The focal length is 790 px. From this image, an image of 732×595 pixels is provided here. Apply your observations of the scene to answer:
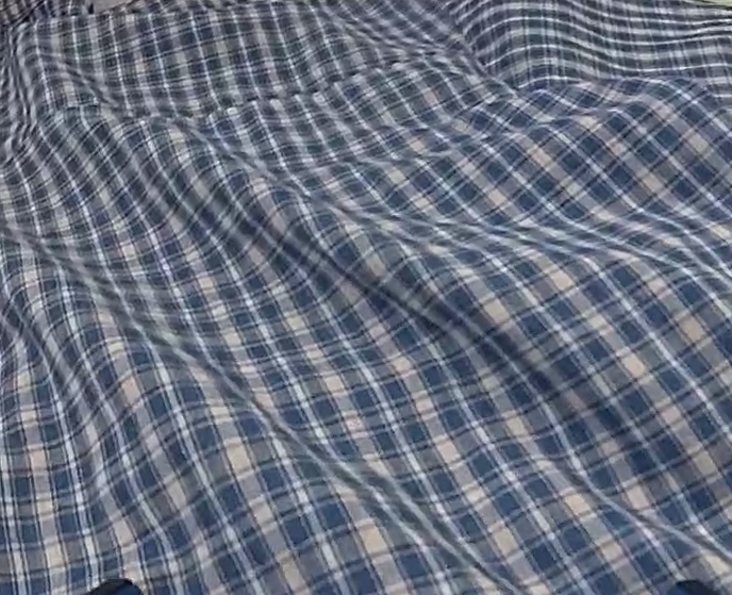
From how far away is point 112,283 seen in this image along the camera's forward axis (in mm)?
213

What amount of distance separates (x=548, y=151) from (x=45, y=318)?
14.8 centimetres

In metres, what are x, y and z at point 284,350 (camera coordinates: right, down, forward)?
(-0.020, 0.013, 0.196)

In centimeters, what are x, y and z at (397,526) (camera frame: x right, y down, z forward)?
(0.6, 4.5, 15.1)

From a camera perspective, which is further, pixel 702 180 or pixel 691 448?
pixel 702 180

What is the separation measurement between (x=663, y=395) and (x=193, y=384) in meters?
0.105

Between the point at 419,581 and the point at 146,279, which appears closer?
the point at 419,581

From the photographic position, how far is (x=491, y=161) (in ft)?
0.760

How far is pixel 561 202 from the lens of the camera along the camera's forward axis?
0.723 feet

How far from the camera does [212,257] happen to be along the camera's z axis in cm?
22.4

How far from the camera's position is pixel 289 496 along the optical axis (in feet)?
0.504

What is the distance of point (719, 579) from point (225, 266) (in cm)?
15.2

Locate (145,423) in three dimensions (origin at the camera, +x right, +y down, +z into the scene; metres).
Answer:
(-0.049, 0.027, 0.170)

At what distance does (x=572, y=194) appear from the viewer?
0.722 feet

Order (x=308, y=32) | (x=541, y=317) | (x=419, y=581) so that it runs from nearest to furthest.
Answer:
(x=419, y=581) → (x=541, y=317) → (x=308, y=32)

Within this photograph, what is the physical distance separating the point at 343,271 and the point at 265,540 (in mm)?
76

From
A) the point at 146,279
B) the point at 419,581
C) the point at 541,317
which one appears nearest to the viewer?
the point at 419,581

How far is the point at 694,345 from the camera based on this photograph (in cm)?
16.8

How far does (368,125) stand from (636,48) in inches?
4.53

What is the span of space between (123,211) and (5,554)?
0.121m

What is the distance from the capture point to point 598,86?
23.8 centimetres

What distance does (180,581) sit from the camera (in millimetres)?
150

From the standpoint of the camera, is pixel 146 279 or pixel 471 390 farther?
pixel 146 279
